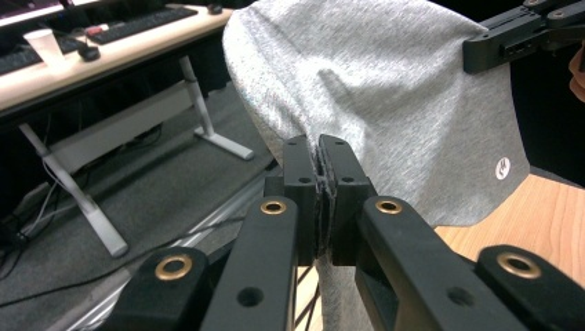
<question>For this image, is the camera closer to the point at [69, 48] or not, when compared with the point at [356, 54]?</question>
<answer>no</answer>
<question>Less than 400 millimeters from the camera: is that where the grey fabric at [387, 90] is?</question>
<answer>yes</answer>
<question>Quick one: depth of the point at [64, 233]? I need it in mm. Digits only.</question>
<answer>1413</answer>
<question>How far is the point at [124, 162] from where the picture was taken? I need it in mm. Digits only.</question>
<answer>1810</answer>
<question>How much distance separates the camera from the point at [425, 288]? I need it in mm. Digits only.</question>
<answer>49</answer>
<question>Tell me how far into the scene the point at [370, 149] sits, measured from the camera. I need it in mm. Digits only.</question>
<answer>182</answer>
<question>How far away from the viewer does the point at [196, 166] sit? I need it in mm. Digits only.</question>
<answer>1699</answer>
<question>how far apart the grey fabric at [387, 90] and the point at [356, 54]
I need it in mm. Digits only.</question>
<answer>28</answer>
